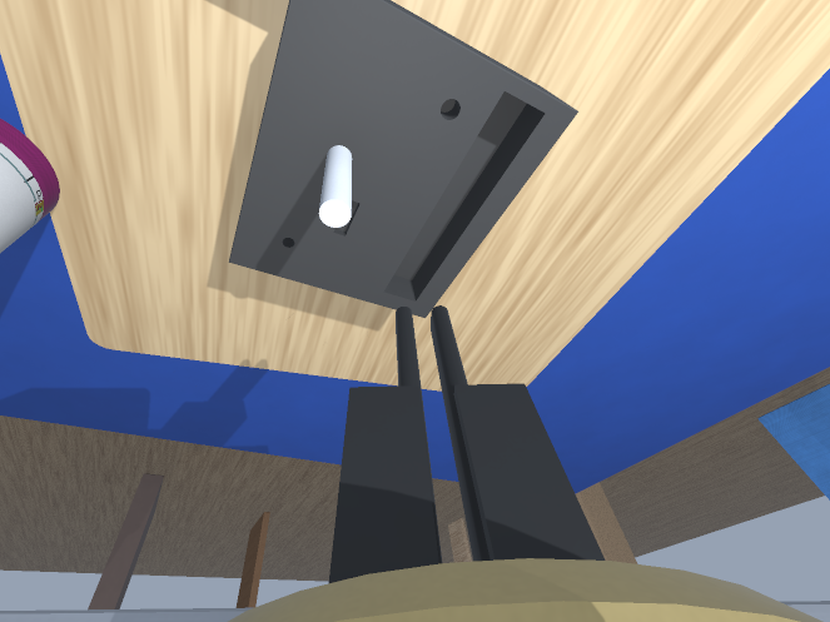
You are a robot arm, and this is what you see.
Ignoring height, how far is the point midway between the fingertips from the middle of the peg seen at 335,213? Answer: 3 centimeters
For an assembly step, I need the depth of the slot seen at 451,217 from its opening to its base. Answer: 2 centimeters
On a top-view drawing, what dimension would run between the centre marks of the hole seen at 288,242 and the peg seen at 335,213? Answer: 5 centimeters
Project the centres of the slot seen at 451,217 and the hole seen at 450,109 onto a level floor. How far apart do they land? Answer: 5 centimeters
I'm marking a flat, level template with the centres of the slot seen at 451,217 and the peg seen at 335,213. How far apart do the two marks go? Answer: 6 centimeters
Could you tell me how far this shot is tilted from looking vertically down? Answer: 46 degrees
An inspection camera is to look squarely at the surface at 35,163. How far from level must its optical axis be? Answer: 0 degrees
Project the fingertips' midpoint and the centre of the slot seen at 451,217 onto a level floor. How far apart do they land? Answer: 3 centimeters
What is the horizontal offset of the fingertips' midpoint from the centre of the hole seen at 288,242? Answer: 6 centimeters
